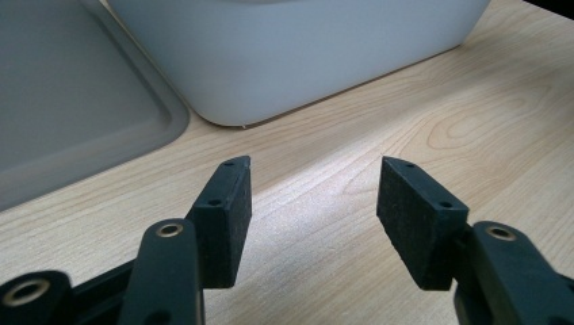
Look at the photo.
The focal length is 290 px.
1. Report the point-to-point distance between the spot at pixel (333, 50) and the spot at pixel (218, 106).
(A) 31.5 centimeters (B) 3.7 centimeters (C) 7.5 centimeters (D) 15.4 centimeters
(C) 7.5 centimeters
2. What distance is the spot at pixel (237, 201) from the camera at?
(A) 8.0 centimeters (B) 4.0 centimeters
(A) 8.0 centimeters
3. Next, the distance between the spot at pixel (520, 271) and the spot at pixel (237, 201).
(A) 6.2 centimeters (B) 10.1 centimeters (C) 3.9 centimeters (D) 2.4 centimeters
(A) 6.2 centimeters
4. Who's closer to the camera, the spot at pixel (520, 271) or the spot at pixel (291, 257)?
(A) the spot at pixel (520, 271) (B) the spot at pixel (291, 257)
(A) the spot at pixel (520, 271)
5. I need to know if the spot at pixel (90, 23) is closer than 50 centimeters to the camera.
(A) No (B) Yes
(B) Yes
6. how far away is the spot at pixel (90, 23) from the spot at pixel (428, 305)
(A) 7.1 centimeters (B) 29.8 centimeters (C) 11.4 centimeters (D) 18.5 centimeters
(B) 29.8 centimeters
7. How far away does the spot at pixel (428, 305) sit from the point where this was shot?
(A) 12.4 centimeters (B) 25.2 centimeters (C) 17.7 centimeters
(A) 12.4 centimeters
8. Find the depth of the spot at pixel (218, 106).
(A) 16.0 centimeters (B) 7.4 centimeters (C) 3.4 centimeters
(A) 16.0 centimeters
